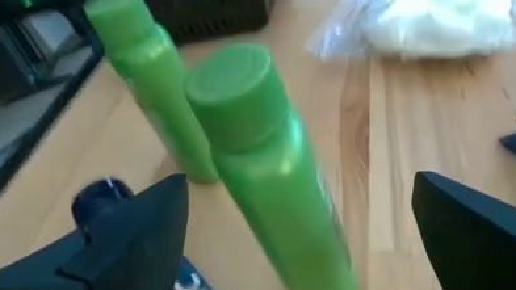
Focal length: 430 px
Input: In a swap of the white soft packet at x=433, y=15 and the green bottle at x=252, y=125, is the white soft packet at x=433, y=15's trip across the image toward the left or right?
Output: Left.
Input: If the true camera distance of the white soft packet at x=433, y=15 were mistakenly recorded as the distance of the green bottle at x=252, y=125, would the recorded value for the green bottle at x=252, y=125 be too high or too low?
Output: Too high.
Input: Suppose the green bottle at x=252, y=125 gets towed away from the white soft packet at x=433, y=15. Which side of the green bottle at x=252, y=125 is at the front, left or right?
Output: Left.
